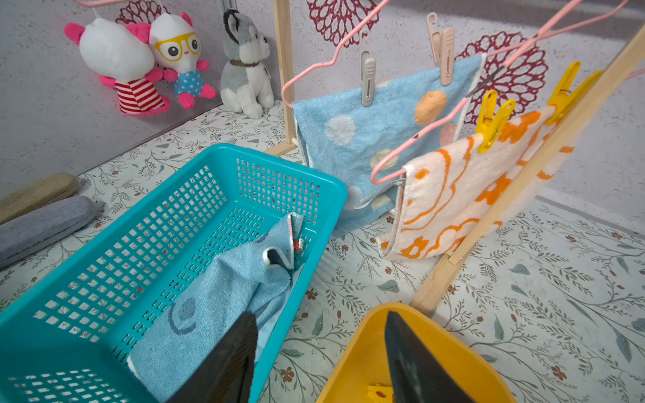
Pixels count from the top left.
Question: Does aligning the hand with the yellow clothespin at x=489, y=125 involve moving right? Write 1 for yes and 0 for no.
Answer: 1

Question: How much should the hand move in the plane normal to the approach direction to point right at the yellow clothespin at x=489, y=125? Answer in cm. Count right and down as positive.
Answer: (16.1, -4.9)

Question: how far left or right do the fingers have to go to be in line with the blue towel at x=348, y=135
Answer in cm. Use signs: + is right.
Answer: 3.8

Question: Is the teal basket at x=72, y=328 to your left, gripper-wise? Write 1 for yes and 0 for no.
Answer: 1

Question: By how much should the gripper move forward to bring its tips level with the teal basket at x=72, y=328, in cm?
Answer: 11.3

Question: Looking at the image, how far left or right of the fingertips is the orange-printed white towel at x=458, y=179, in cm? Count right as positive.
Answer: 15.1

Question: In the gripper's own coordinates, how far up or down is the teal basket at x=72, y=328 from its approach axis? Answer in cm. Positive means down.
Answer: 16.7

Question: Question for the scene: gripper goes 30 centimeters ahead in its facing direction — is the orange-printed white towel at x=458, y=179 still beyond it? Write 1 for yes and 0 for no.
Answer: 0

